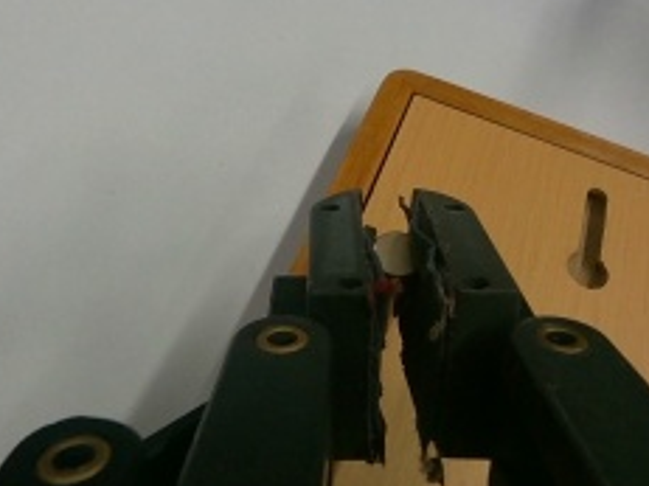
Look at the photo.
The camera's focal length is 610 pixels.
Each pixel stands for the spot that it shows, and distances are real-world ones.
measured distance the spot at (377, 113) to the spot at (164, 268):
6.7 cm
measured distance the spot at (102, 287) to the spot at (21, 462):
9.1 cm
measured distance the spot at (220, 99) to the spot at (99, 344):
8.0 cm
